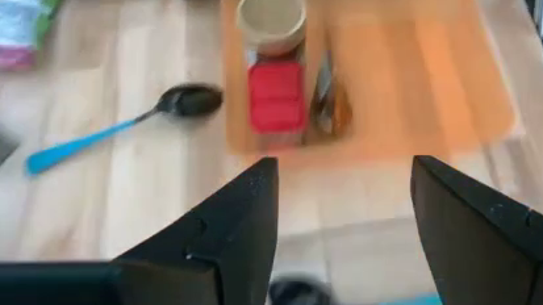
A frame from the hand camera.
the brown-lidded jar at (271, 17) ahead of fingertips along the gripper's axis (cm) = 26.7
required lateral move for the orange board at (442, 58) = right
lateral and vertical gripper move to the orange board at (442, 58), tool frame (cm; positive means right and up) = 13.3, -6.2
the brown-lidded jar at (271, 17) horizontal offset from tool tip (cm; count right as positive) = -4.6
